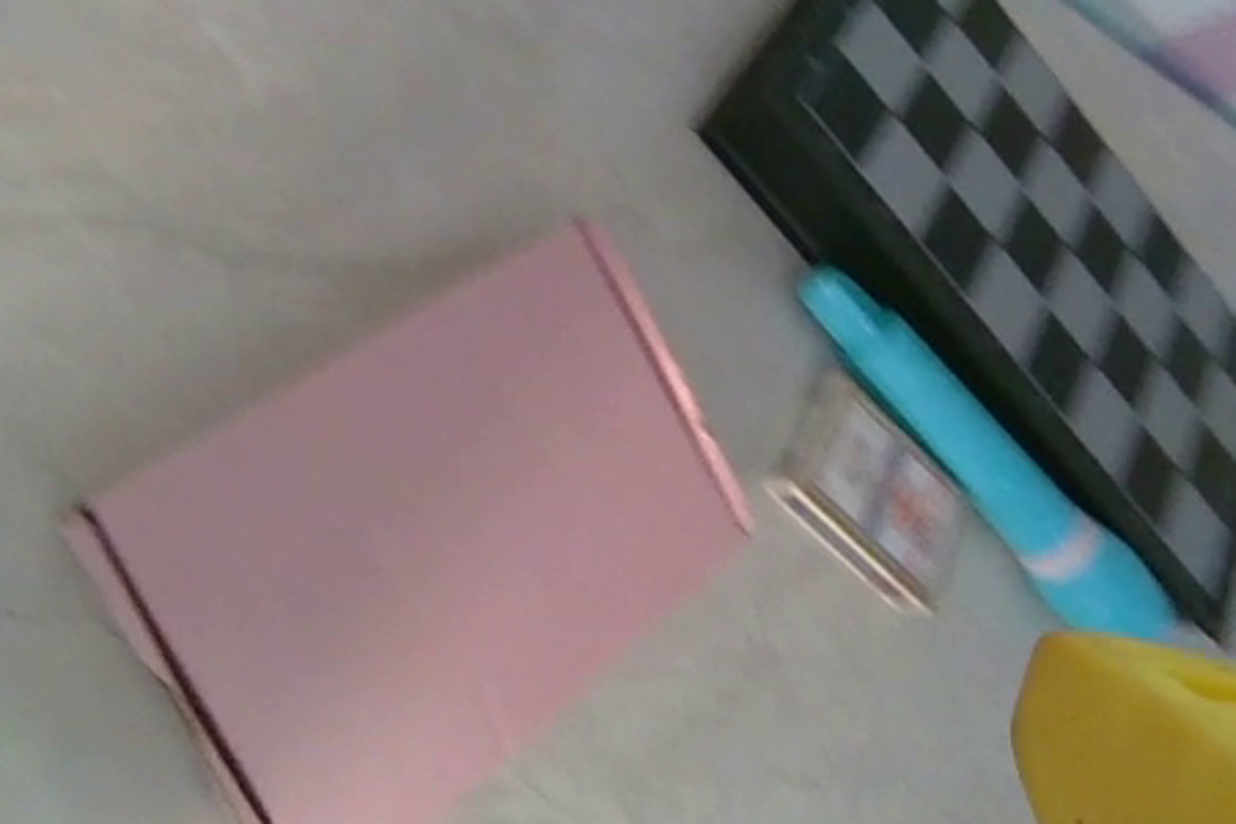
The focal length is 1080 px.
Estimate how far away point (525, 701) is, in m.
0.34
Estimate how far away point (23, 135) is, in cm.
33.0
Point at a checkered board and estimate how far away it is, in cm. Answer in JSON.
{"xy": [899, 127], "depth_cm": 47.7}
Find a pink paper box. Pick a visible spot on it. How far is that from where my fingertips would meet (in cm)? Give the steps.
Where the fingertips would meet: at (474, 697), depth ~ 9.3 cm
Pink paper box: at (374, 580), depth ~ 31.8 cm
Ahead = object depth - fingertip depth = 31.8 - 9.3 = 22.5 cm
Right of the fingertips ~ -2.7 cm
Down from the fingertips ~ 5.1 cm
Total distance = sqrt(ahead**2 + right**2 + down**2) = sqrt(22.5**2 + (-2.7)**2 + 5.1**2) = 23.2 cm
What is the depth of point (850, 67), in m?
0.47
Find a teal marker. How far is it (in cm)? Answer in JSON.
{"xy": [1089, 575], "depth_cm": 47.7}
